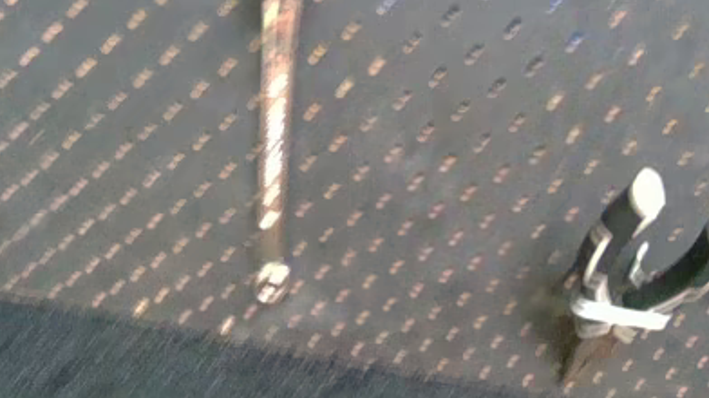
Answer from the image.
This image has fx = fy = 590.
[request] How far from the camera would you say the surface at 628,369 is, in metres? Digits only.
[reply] 0.32
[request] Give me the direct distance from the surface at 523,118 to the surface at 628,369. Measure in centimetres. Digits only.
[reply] 17
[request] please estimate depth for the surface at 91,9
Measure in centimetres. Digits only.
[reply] 26
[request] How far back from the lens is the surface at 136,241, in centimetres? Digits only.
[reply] 33
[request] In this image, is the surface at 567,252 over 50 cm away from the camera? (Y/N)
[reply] N.
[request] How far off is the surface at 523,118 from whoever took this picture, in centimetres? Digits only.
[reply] 26
